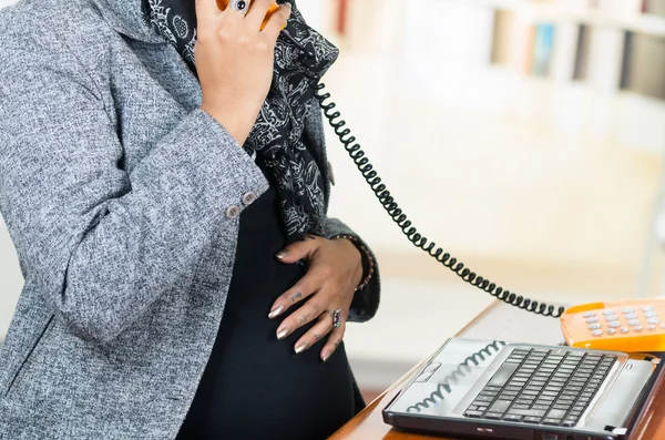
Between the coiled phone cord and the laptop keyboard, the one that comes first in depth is the laptop keyboard.
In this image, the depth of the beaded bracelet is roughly 1.82 meters.
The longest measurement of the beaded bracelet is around 0.06 meters.
